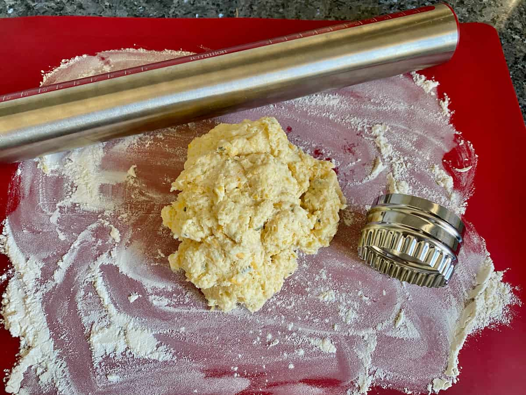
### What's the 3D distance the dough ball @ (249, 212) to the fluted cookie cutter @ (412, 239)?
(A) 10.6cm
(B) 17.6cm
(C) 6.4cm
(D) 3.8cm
(A)

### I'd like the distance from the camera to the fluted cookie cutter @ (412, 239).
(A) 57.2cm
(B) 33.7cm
(B)

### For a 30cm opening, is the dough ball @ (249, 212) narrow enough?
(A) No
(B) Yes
(B)

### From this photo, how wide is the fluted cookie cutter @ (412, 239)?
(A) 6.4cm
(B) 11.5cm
(A)

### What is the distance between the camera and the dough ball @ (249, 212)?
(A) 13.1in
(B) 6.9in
(A)

